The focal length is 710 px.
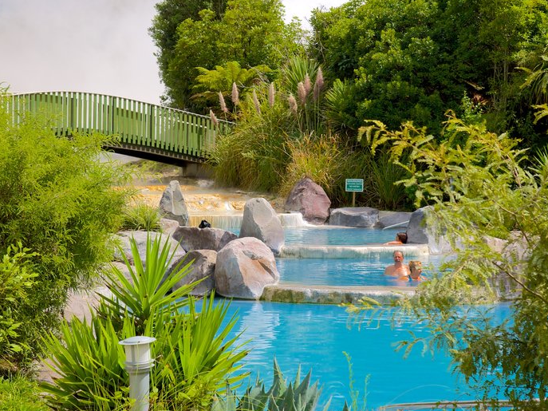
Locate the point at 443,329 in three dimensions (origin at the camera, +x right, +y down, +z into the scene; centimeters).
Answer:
(52, 38, 218)

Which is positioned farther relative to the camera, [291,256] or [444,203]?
[291,256]

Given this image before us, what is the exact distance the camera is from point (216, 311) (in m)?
3.27

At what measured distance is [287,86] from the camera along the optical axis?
731 inches

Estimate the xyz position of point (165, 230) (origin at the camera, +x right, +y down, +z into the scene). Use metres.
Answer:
(-1.45, 0.33, 9.50)

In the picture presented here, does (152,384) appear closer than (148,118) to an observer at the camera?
Yes

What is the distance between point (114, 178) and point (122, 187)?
0.84ft

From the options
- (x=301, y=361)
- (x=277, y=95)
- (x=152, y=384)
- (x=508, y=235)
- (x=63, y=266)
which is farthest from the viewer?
(x=277, y=95)

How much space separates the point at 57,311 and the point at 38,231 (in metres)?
0.52

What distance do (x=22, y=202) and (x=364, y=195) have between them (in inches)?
486

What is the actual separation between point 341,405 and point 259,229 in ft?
20.1

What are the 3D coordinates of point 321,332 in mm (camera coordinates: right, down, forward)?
(391, 1054, 5908)

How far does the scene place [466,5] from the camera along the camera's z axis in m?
15.5

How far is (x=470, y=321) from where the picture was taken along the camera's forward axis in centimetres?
225

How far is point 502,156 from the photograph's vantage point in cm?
225

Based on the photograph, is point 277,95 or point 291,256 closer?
point 291,256

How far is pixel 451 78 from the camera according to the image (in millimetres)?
15576

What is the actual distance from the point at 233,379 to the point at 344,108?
44.2 feet

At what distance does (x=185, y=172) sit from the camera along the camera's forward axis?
2169 cm

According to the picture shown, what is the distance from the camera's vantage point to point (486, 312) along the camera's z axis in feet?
7.31

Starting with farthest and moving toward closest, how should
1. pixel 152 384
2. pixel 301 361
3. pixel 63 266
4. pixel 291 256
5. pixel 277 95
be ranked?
pixel 277 95 → pixel 291 256 → pixel 301 361 → pixel 63 266 → pixel 152 384

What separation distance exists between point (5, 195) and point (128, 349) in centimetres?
156

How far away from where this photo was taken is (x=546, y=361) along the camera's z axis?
6.59ft
